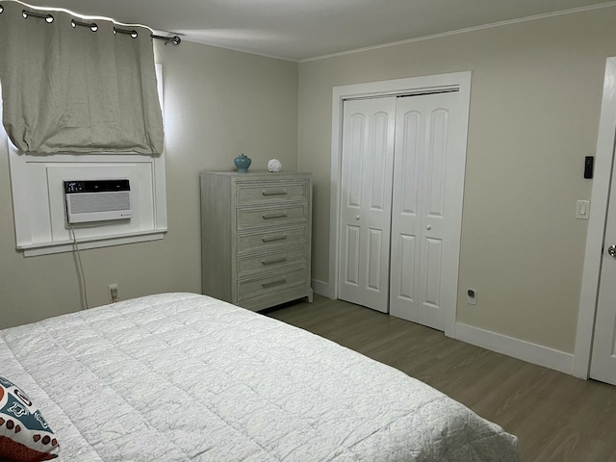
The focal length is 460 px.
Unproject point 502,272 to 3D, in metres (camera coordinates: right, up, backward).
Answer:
(1.43, -0.31, -3.36)

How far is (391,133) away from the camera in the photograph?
3.97 metres

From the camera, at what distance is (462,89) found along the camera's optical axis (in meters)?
3.43

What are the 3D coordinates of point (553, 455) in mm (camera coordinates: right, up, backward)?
(1219, -1114, -2268)

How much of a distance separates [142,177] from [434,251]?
2.42 meters

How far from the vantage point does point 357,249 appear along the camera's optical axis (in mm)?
4395

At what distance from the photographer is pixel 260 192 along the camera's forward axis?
3879 mm

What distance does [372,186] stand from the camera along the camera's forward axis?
165 inches

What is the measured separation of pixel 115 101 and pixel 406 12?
6.91 feet

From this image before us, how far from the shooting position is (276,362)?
1.76m

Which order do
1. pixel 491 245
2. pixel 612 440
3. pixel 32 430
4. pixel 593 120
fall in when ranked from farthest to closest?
pixel 491 245 > pixel 593 120 > pixel 612 440 > pixel 32 430

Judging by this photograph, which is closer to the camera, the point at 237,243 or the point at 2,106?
the point at 2,106

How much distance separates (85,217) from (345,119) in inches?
94.9

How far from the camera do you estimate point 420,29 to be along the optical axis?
133 inches

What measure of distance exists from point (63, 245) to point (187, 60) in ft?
5.72

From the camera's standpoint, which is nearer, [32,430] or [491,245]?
[32,430]

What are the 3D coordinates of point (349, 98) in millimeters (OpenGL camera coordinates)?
(390, 1232, -4258)

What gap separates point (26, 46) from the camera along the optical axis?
113 inches

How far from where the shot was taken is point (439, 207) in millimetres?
3717

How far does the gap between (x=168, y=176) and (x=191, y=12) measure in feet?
4.26

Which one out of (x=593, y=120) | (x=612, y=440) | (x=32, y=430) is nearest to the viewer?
(x=32, y=430)

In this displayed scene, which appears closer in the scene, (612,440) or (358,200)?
(612,440)

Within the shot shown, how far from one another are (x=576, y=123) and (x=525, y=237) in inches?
31.9
